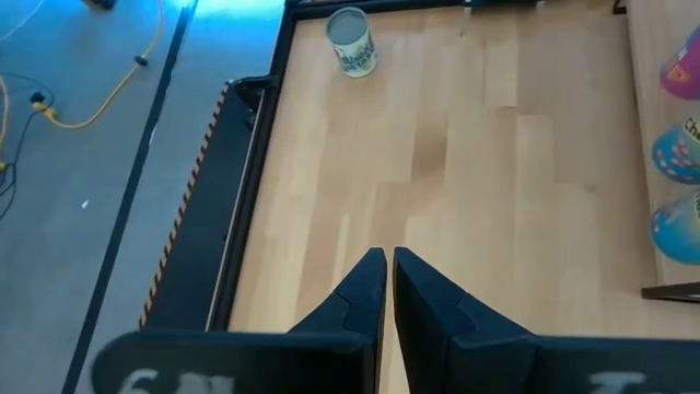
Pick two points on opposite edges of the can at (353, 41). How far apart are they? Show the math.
Physical span ≈ 5.8 cm
Edge pixels: (333, 48), (371, 36)
Span in pixels = √((371 - 333)² + (48 - 36)²) = 40 px
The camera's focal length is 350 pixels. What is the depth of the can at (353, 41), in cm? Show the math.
Distance from the camera = focal length · physical span / span in pixels = 350 · 5.8 / 40 = 50.8 cm
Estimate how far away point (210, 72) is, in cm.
190.3
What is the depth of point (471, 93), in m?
0.528
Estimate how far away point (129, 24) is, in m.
2.227
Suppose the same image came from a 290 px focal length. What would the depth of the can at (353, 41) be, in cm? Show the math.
Distance from the camera = focal length · physical span / span in pixels = 290 · 5.8 / 40 = 42.0 cm
